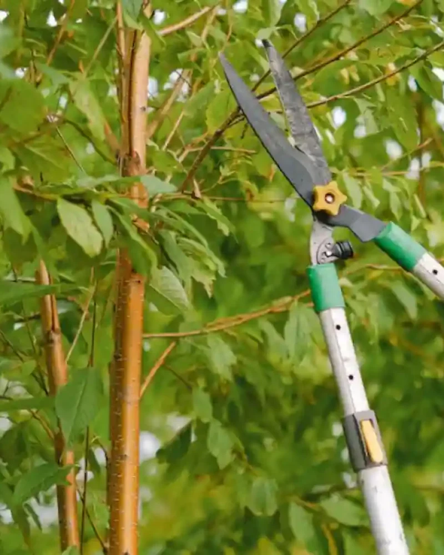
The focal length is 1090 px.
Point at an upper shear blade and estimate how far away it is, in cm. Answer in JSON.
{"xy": [273, 137], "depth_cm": 148.5}
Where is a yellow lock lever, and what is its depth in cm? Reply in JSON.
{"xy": [372, 442], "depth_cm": 137.9}
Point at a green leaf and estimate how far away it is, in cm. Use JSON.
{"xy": [79, 402], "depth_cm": 146.5}
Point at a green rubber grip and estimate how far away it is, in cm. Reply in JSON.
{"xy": [325, 287], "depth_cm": 142.8}
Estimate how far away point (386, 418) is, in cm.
222.1
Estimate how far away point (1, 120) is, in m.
1.194
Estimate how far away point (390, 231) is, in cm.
147.1
